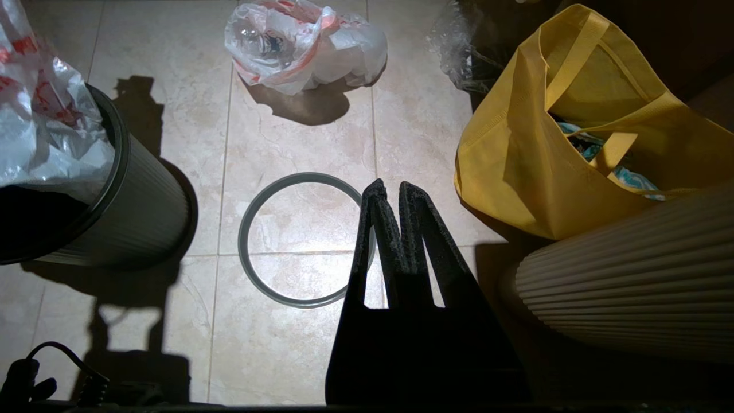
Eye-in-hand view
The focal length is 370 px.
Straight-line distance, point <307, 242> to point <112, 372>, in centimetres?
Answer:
Just about 42.5 cm.
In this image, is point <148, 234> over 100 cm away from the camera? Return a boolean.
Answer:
false
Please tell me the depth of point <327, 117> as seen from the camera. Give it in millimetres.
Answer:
About 923 mm.
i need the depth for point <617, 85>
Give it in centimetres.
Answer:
It's about 50.8 cm away.
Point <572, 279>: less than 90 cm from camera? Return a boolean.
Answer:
true
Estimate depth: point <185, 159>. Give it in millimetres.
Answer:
Around 848 mm.
